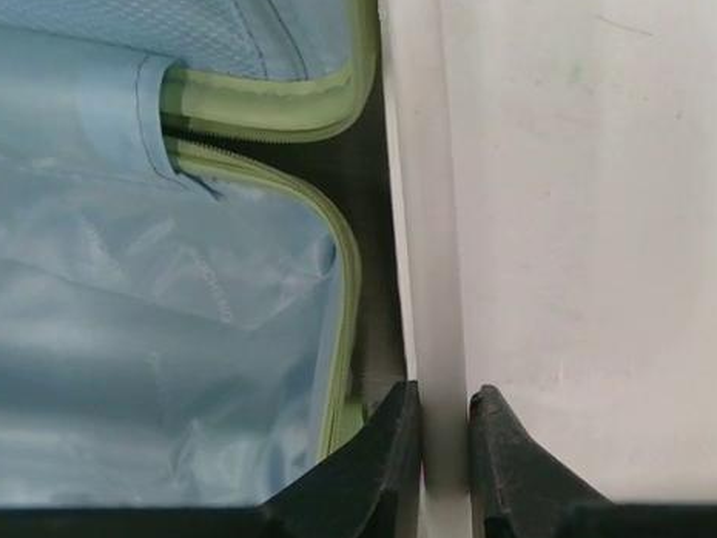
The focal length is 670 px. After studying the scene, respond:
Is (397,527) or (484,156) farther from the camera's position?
(484,156)

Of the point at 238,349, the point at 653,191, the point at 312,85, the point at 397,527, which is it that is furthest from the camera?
the point at 238,349

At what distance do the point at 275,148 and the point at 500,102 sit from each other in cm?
12.3

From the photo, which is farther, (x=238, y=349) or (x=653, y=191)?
(x=238, y=349)

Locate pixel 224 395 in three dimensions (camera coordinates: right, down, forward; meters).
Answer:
(-0.069, 0.067, 0.363)

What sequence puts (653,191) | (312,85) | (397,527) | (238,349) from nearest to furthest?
1. (397,527)
2. (653,191)
3. (312,85)
4. (238,349)

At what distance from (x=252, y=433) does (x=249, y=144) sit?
6.16 inches

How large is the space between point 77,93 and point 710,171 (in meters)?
0.222

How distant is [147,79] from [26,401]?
208 mm

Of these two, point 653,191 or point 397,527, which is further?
point 653,191

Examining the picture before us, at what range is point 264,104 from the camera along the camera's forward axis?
261 mm

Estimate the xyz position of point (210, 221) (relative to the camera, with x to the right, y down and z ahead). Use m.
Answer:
(-0.077, -0.025, 0.376)

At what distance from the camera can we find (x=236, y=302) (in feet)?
1.227

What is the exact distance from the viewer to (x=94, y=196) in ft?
1.248

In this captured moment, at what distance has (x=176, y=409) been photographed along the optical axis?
367 millimetres

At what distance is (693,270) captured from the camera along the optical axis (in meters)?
0.180

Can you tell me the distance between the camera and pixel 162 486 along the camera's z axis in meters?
0.366

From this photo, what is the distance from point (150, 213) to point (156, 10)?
14.7cm

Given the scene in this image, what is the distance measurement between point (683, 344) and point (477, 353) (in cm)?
6.2

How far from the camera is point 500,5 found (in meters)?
0.181

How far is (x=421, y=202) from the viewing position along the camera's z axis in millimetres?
137

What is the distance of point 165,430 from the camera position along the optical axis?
0.367 metres

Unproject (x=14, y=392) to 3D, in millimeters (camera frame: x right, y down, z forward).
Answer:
(-180, 66, 377)
